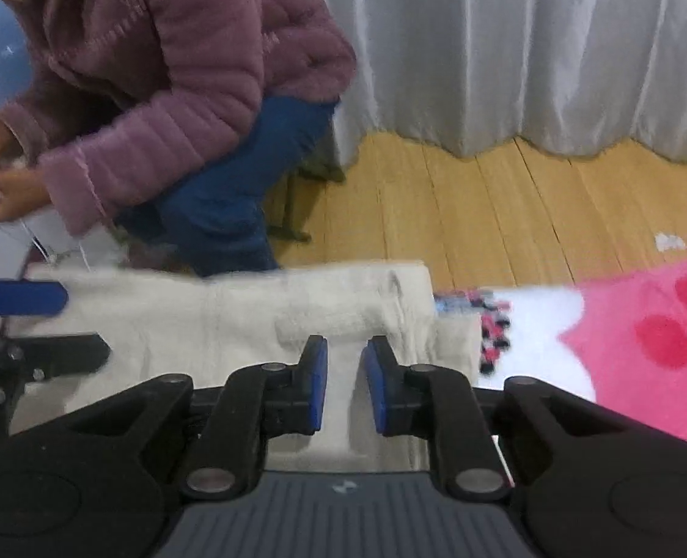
1. Which one is less deep in the scene, the spot at pixel [287, 227] or the spot at pixel [132, 118]?
spot at pixel [132, 118]
2. Which one is less deep in the scene, the spot at pixel [263, 134] or the spot at pixel [609, 146]?
spot at pixel [263, 134]
3. Which one is less deep in the scene, the spot at pixel [496, 206] or the spot at pixel [85, 314]?
spot at pixel [85, 314]
4. what is distance of the spot at pixel [265, 327] to the camera
(Unit: millimeters)
164
5. Find the distance between the spot at pixel [265, 327] and the spot at pixel [132, 118]. (Unit: millimeters)
410
6. I need the actual distance from the spot at pixel [263, 134] to the spot at pixel [609, 146], not the on-screen one. (Unit: millimeters)
978
